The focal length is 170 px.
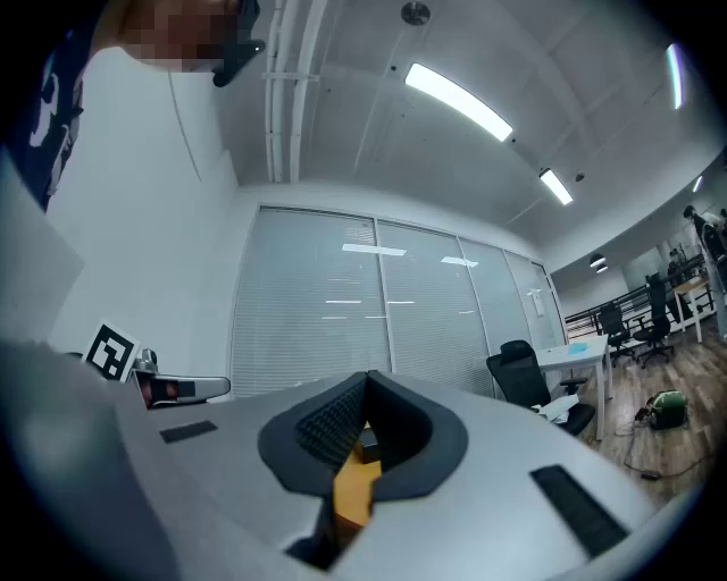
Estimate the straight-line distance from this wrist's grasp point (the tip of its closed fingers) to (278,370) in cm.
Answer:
108.4

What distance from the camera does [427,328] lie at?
53.70 inches

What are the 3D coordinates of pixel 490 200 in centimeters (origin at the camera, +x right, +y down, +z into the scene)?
(235.1, -169.8, 262.6)

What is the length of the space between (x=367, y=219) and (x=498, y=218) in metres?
2.886

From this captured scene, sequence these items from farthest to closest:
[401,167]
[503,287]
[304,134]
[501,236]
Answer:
1. [501,236]
2. [401,167]
3. [503,287]
4. [304,134]

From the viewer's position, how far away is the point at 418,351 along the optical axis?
126.5 cm

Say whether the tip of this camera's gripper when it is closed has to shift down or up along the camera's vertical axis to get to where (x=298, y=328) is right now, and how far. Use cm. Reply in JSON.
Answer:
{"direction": "down", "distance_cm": 20.2}

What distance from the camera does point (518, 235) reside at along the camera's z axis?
2854mm

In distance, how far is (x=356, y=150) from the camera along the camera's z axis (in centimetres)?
179.2

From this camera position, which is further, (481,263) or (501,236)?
(501,236)

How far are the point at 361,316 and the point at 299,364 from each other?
0.538 meters

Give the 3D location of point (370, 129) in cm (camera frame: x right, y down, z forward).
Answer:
(6.1, -203.0, 171.3)

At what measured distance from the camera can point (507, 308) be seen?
183.9 cm

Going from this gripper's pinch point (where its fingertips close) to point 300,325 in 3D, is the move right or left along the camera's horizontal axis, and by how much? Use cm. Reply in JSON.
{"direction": "left", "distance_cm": 42.5}

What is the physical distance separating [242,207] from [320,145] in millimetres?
1229

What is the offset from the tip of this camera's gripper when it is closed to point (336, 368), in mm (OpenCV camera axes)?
(-183, 460, 946)

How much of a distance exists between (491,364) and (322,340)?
4.493ft

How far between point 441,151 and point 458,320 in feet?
7.764

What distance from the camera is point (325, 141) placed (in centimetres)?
164.4

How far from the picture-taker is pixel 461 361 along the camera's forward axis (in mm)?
1357

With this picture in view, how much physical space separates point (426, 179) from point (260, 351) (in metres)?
2.912

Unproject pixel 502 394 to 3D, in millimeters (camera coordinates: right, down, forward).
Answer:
(1447, 1112, 1366)

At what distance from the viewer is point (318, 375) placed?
100.1cm

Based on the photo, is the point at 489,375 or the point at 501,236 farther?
the point at 501,236

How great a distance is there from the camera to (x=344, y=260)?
1353 millimetres

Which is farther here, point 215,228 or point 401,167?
point 401,167

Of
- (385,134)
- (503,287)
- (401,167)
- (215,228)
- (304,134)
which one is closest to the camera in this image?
(215,228)
